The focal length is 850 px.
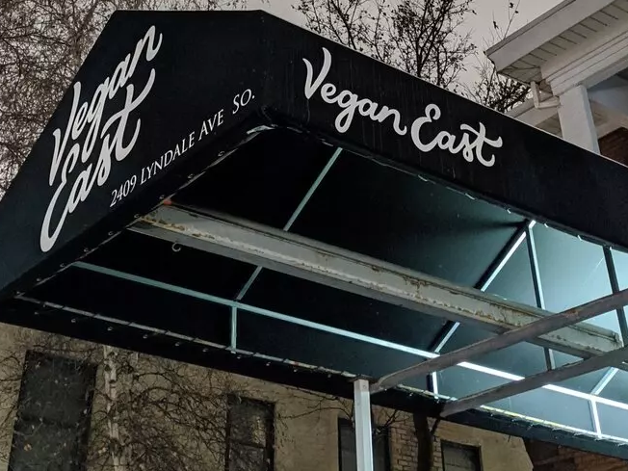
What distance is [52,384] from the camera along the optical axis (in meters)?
11.4

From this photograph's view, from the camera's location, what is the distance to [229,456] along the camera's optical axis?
12385mm

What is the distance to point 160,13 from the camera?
339 centimetres

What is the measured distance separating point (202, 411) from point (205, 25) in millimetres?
8597

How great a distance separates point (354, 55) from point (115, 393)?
642 centimetres

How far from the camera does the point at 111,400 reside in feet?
28.2

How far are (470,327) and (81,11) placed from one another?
259 inches

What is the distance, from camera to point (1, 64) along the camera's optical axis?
28.8 ft

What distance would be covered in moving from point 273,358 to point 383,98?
201 cm

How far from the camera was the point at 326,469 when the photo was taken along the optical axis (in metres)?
13.7

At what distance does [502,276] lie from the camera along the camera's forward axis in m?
4.82

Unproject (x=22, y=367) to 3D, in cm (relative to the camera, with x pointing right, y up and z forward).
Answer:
(-371, -168, 1075)

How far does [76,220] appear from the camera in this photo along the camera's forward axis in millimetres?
3381

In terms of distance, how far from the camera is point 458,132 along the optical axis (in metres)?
3.25

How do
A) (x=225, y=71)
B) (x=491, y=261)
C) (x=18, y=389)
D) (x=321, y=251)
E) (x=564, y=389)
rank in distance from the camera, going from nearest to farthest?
(x=225, y=71), (x=321, y=251), (x=491, y=261), (x=564, y=389), (x=18, y=389)

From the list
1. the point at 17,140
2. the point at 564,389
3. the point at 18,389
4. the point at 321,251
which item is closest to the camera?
the point at 321,251

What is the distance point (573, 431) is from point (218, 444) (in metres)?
6.56

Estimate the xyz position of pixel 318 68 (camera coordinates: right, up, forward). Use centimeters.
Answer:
(1, 57, 293)

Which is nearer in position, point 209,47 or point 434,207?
point 209,47

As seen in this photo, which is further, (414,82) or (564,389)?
(564,389)

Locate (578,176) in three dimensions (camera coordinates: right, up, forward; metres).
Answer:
(1.09, 0.24, 3.58)

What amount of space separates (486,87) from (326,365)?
1056 centimetres

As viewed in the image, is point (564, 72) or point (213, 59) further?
point (564, 72)
